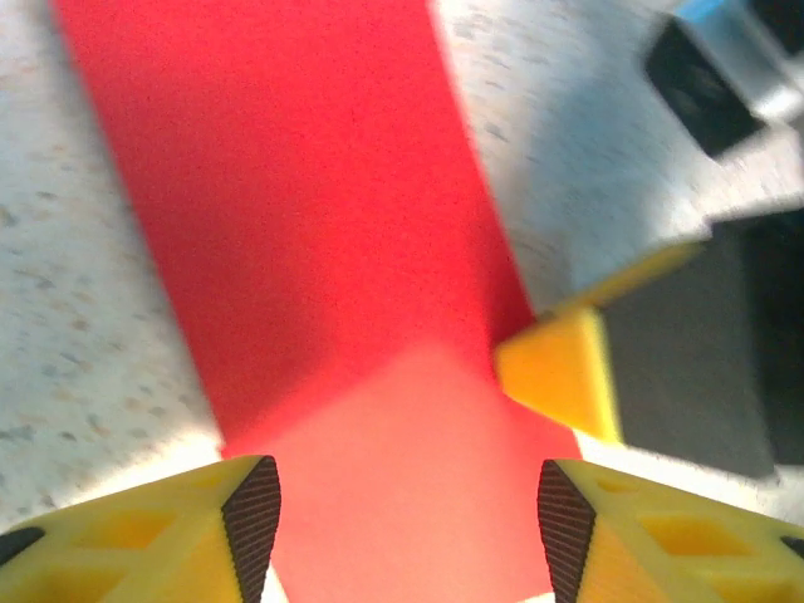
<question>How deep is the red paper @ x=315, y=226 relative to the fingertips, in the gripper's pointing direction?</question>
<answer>56 mm</answer>
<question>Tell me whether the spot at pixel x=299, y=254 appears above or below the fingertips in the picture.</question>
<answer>above</answer>
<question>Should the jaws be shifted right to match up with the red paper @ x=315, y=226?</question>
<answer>no</answer>
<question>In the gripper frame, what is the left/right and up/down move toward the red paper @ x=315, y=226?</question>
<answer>left by 25 mm; up by 32 mm</answer>
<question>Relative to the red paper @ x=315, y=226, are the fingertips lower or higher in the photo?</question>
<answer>lower</answer>
